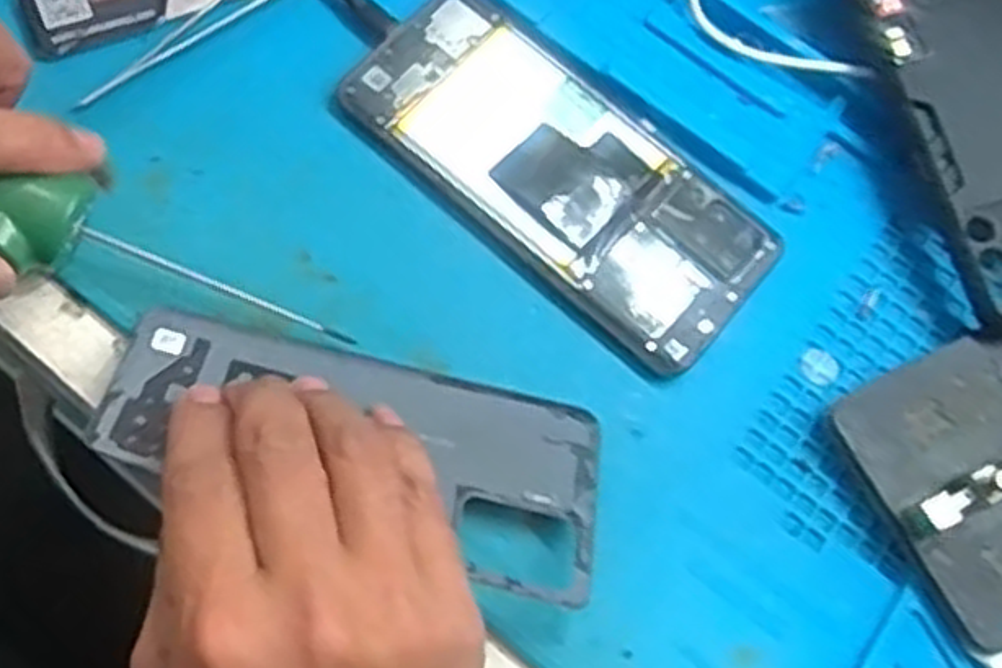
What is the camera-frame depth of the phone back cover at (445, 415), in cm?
33.3
